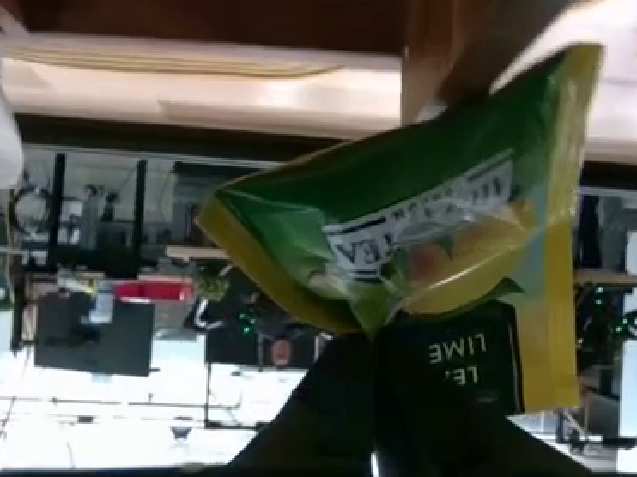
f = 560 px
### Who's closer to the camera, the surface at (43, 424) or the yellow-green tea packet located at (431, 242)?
the yellow-green tea packet located at (431, 242)

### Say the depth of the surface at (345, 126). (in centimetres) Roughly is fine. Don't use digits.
thirty-four centimetres

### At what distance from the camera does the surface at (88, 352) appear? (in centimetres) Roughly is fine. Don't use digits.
two hundred ninety-nine centimetres

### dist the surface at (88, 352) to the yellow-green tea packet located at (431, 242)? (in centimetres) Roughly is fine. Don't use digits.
three hundred twenty-two centimetres

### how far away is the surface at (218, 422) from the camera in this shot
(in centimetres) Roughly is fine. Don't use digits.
three hundred sixty-four centimetres

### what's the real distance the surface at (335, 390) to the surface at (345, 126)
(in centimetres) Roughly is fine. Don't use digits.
twenty-eight centimetres

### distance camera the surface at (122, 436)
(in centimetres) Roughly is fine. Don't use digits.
three hundred seventy-six centimetres

